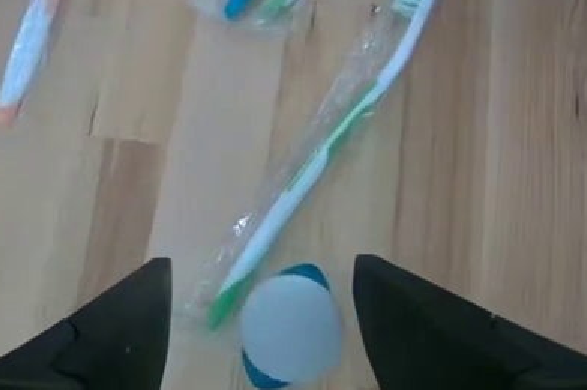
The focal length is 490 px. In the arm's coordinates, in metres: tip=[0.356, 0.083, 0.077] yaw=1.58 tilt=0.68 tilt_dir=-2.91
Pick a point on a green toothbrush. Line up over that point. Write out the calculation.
Green toothbrush: pixel (337, 138)
Where the gripper would land: (270, 271)
Offset right in the picture ≈ 0.022 m
Offset up in the picture ≈ 0.063 m
Picture right, in the arm's axes = (cos(yaw), sin(yaw)) = (cos(1.58), sin(1.58)) = (-0.009, 1.000)
Picture up, in the arm's axes = (-sin(yaw), cos(yaw)) = (-1.000, -0.009)
Move = offset right × picture right + offset up × picture up = 0.022 × (-0.009, 1.000) + 0.063 × (-1.000, -0.009) = (-0.063, 0.021) m
New position = tip + move = (0.356, 0.083) + (-0.063, 0.021) = (0.293, 0.104) m
Length of the move = √((-0.063)² + 0.021²) = 0.066 m
Lined up to begin with (within 0.02 m)? 0.066 ≥ 0.02, so no
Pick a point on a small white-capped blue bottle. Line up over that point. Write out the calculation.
Small white-capped blue bottle: pixel (288, 330)
Where the gripper would land: (270, 271)
Offset right in the picture ≈ 0.004 m
Offset up in the picture ≈ -0.013 m
Picture right, in the arm's axes = (cos(yaw), sin(yaw)) = (cos(1.58), sin(1.58)) = (-0.009, 1.000)
Picture up, in the arm's axes = (-sin(yaw), cos(yaw)) = (-1.000, -0.009)
Move = offset right × picture right + offset up × picture up = 0.004 × (-0.009, 1.000) + (-0.013) × (-1.000, -0.009) = (0.013, 0.004) m
New position = tip + move = (0.356, 0.083) + (0.013, 0.004) = (0.369, 0.087) m
Length of the move = √(0.013² + 0.004²) = 0.014 m
Lined up to begin with (within 0.02 m)? 0.014 < 0.02, so yes
